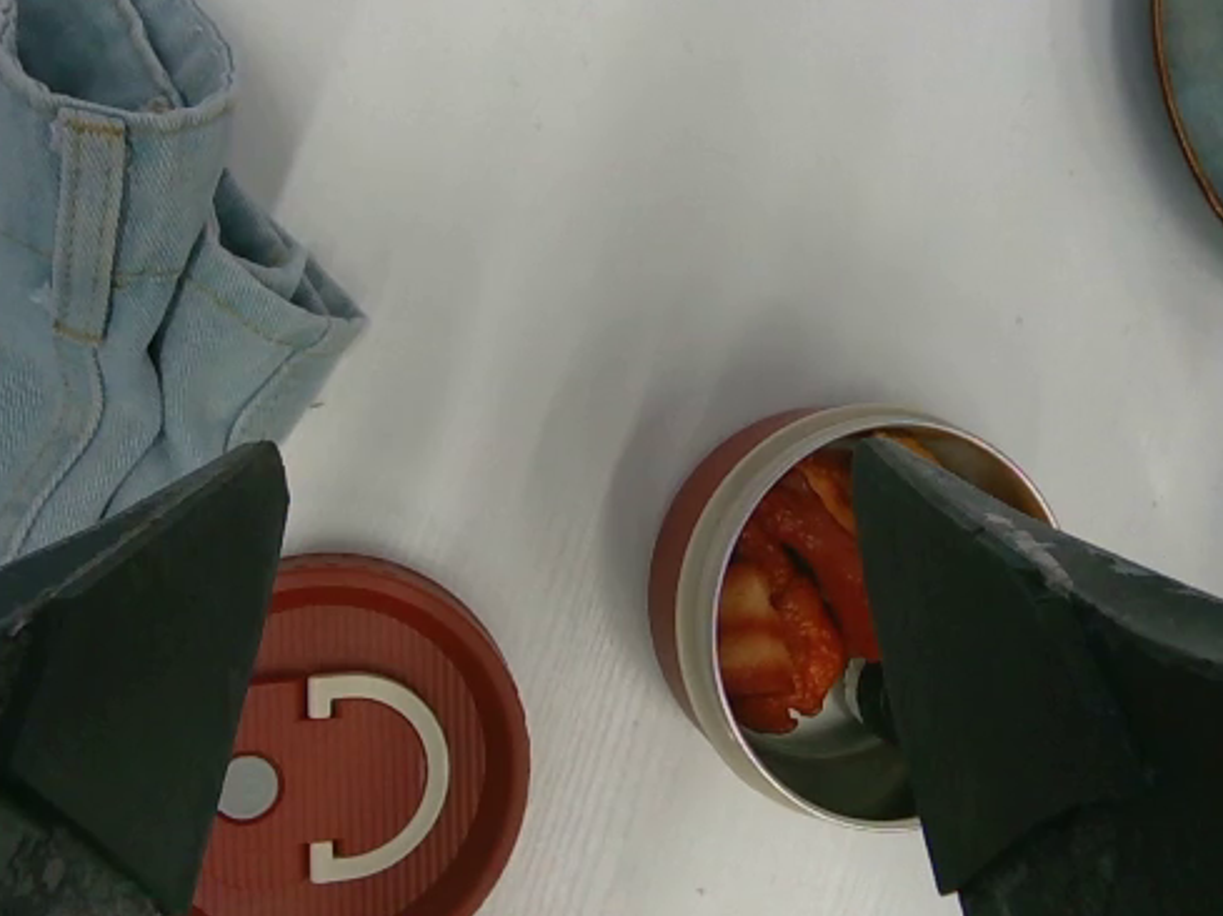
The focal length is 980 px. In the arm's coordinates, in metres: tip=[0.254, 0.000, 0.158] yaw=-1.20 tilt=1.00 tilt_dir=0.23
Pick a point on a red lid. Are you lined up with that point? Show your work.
Red lid: pixel (376, 787)
Where the gripper would land if lowered vertically: (461, 449)
Offset right in the picture ≈ -0.024 m
Offset up in the picture ≈ -0.090 m
Picture right, in the arm's axes = (cos(yaw), sin(yaw)) = (cos(-1.20), sin(-1.20)) = (0.362, -0.932)
Picture up, in the arm's axes = (-sin(yaw), cos(yaw)) = (0.932, 0.362)
Move = offset right × picture right + offset up × picture up = -0.024 × (0.362, -0.932) + (-0.090) × (0.932, 0.362) = (-0.093, -0.010) m
New position = tip + move = (0.254, 0.000) + (-0.093, -0.010) = (0.161, -0.010) m
Length of the move = √((-0.093)² + (-0.010)²) = 0.094 m
Lined up (within 0.02 m)? 0.094 ≥ 0.02, so no
